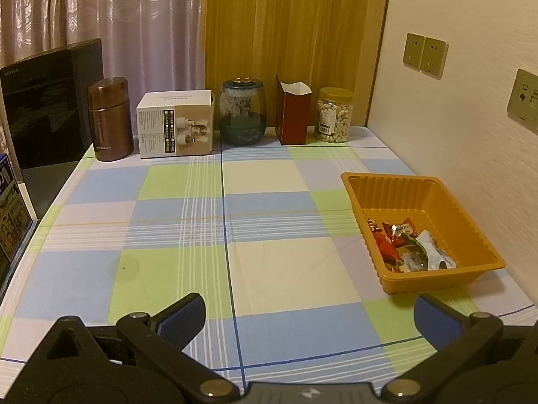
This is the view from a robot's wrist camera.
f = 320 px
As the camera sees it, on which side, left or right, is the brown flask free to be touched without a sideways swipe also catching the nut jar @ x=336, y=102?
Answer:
left
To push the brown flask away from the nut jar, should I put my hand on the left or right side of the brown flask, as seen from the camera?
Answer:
right
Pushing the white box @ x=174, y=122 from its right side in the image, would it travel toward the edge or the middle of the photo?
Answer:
the edge
